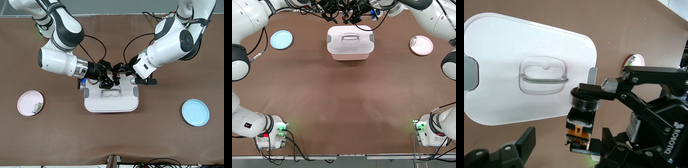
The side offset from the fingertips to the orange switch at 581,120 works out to 1.5 cm to the right.
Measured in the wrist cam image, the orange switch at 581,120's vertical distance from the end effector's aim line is 2.7 cm up.
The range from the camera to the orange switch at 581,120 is 14.3 cm.
